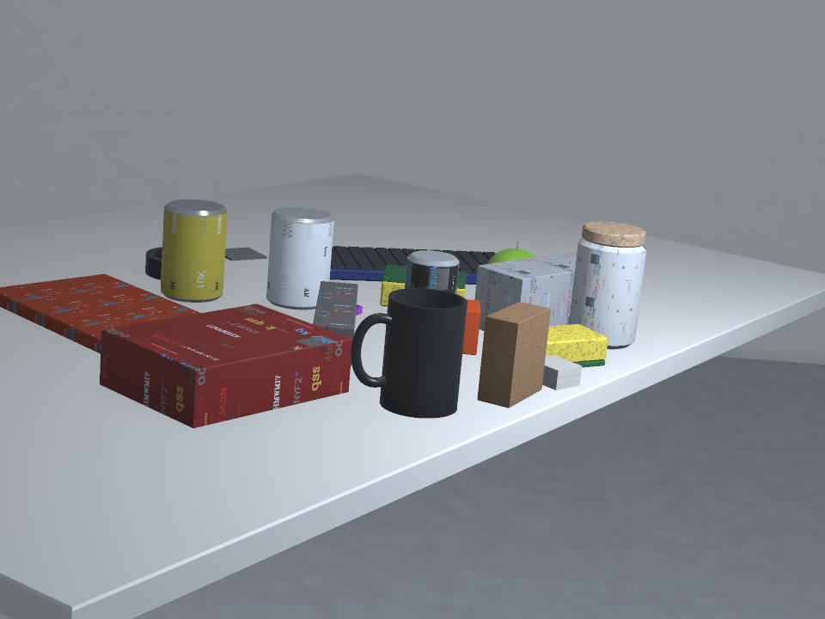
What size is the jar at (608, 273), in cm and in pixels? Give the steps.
Actual size: about 12.8 cm
Edge pixels: (601, 334), (615, 223)
Size in pixels = sqrt((615 - 601)^2 + (334 - 223)^2) = 112 px
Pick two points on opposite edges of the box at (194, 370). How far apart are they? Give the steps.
Actual size: about 24.1 cm
Edge pixels: (104, 386), (350, 345)
Size in pixels = sqrt((350 - 104)^2 + (386 - 345)^2) = 249 px
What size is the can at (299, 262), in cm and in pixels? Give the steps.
Actual size: about 12.2 cm
Edge pixels: (296, 309), (303, 207)
Size in pixels = sqrt((303 - 296)^2 + (309 - 207)^2) = 102 px
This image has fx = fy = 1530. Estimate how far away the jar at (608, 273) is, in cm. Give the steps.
Distance = focal length * actual size / size in pixels = 1530 * 12.8 / 112 = 174.9 cm
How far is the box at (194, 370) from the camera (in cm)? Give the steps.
Distance = focal length * actual size / size in pixels = 1530 * 24.1 / 249 = 148.1 cm
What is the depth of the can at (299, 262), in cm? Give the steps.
Distance = focal length * actual size / size in pixels = 1530 * 12.2 / 102 = 183.0 cm
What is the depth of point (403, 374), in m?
1.46
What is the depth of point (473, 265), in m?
2.03
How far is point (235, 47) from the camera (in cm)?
478.6
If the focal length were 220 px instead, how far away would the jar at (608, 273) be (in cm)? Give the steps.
Distance = focal length * actual size / size in pixels = 220 * 12.8 / 112 = 25.1 cm
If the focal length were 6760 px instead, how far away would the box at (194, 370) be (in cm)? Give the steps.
Distance = focal length * actual size / size in pixels = 6760 * 24.1 / 249 = 654.3 cm
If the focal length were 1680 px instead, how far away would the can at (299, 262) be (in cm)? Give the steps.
Distance = focal length * actual size / size in pixels = 1680 * 12.2 / 102 = 200.9 cm
